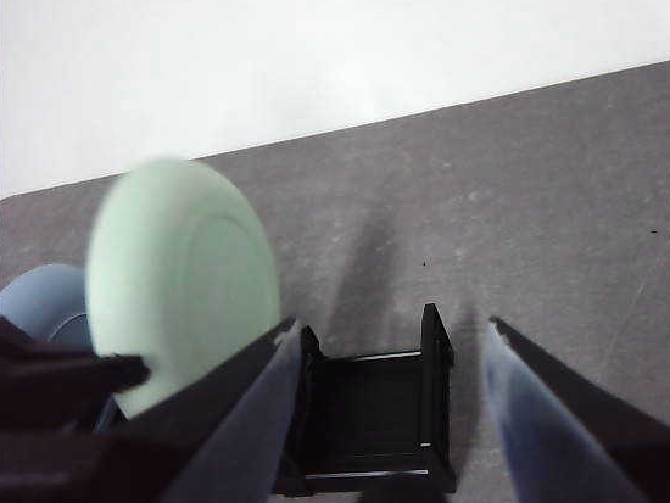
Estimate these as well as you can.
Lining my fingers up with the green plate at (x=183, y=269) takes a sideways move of 122 millimeters left.
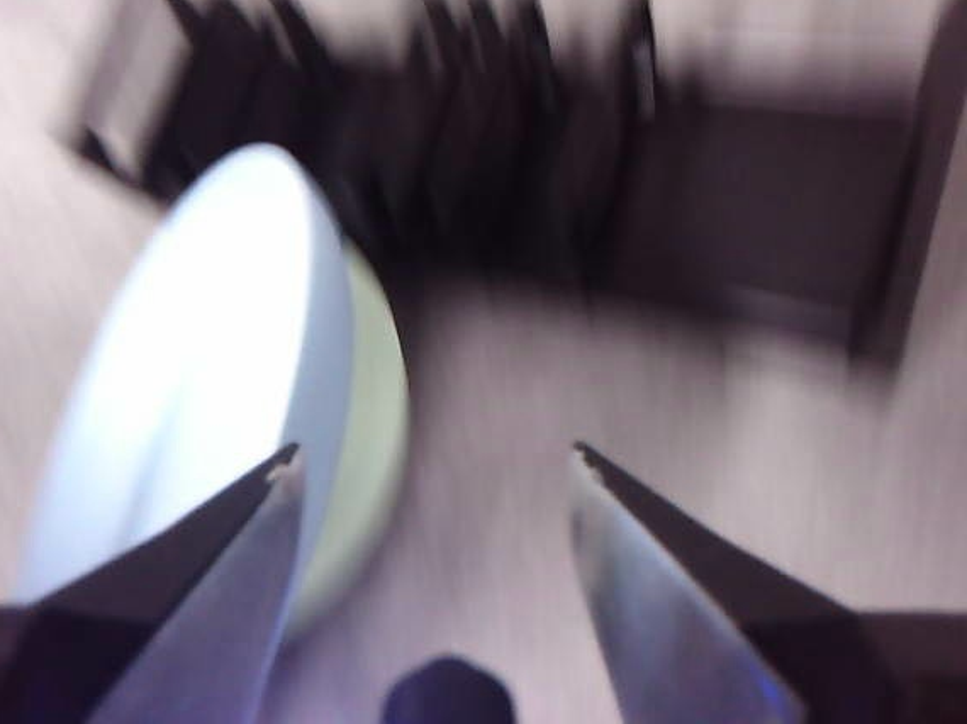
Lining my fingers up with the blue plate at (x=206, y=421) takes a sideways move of 85 millimeters left.
